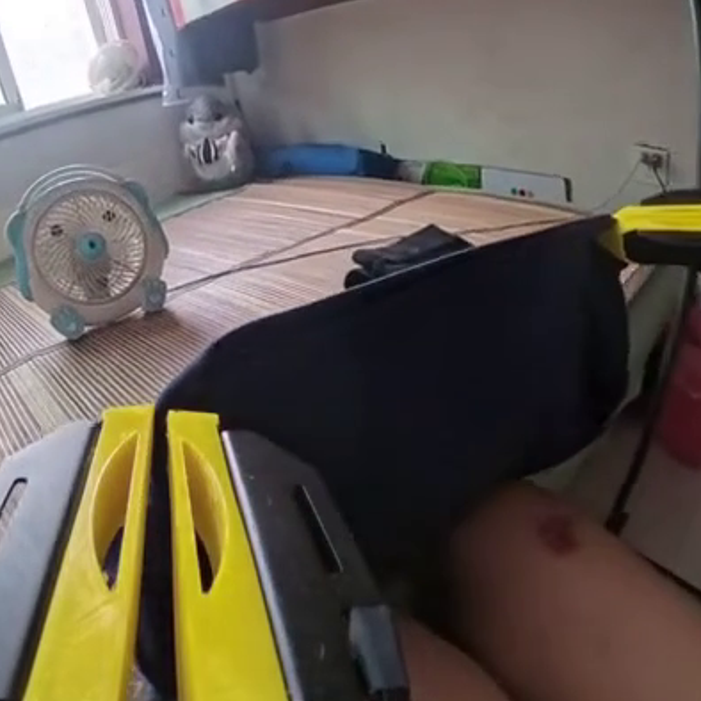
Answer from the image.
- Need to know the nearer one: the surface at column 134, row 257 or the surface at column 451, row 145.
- the surface at column 134, row 257
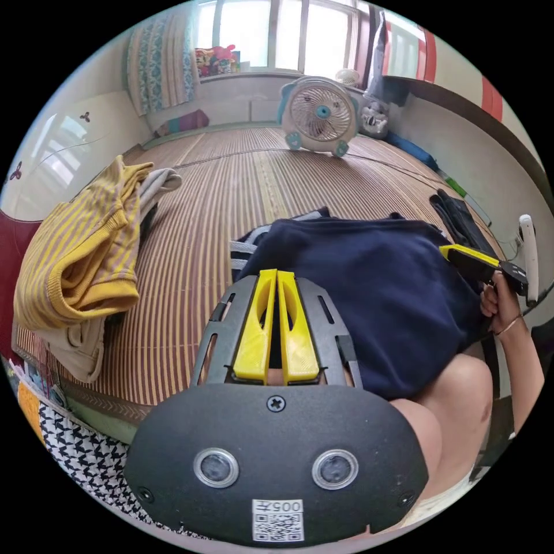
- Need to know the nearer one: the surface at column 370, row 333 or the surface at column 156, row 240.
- the surface at column 370, row 333
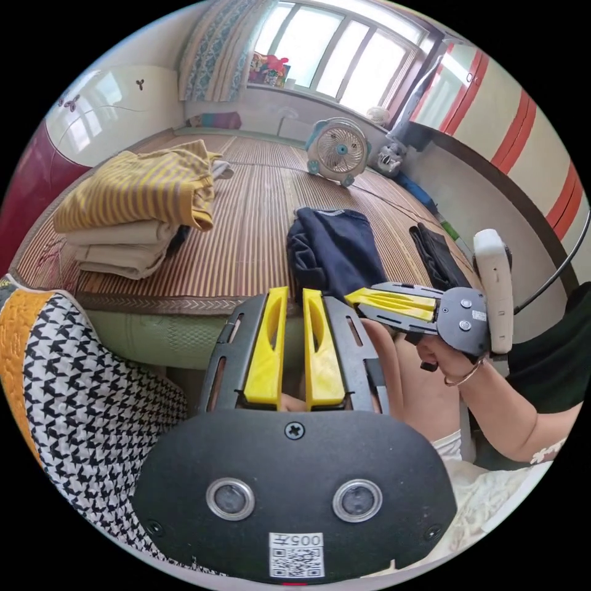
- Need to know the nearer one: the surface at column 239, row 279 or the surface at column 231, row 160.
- the surface at column 239, row 279
